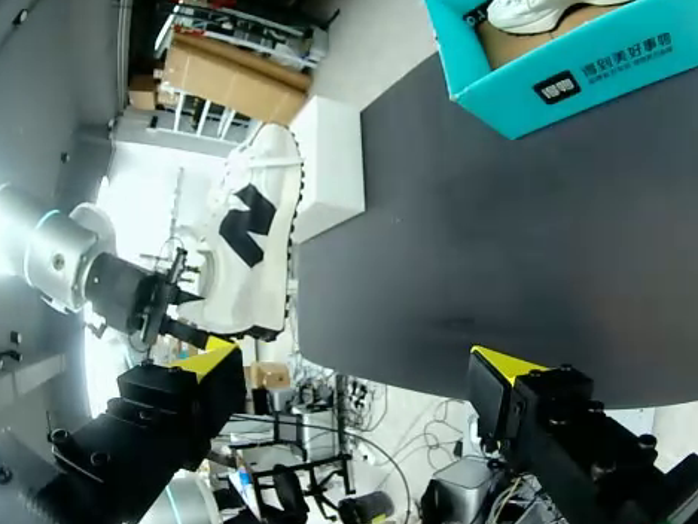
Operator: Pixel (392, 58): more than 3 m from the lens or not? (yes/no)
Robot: no
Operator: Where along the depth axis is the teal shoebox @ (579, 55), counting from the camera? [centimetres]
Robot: 22.1
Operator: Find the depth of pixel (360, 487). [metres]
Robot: 1.842
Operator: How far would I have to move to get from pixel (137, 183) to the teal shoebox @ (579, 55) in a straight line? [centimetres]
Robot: 525.3
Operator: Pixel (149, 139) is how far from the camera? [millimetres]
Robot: 4077
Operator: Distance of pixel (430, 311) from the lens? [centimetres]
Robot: 56.3
